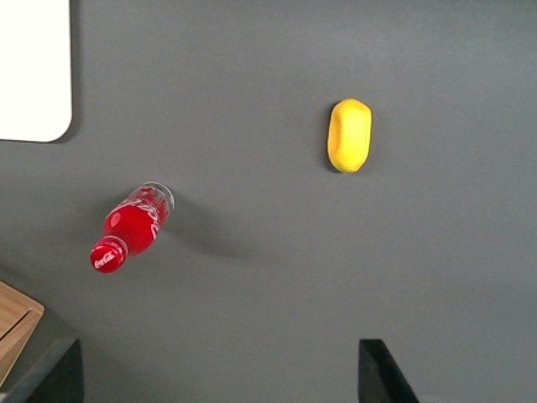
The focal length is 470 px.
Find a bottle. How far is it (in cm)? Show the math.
Pixel: (134, 223)
Opposite edges: (112, 209), (149, 245)
Apparent size = √((149 − 112)² + (245 − 209)²) = 52 px
True size ≈ 5.1 cm
Distance = focal length × true size / apparent size = 470 × 5.1 / 52 = 46.1 cm
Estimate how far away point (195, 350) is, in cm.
62.6
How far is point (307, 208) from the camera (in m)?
0.579
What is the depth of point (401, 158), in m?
0.564
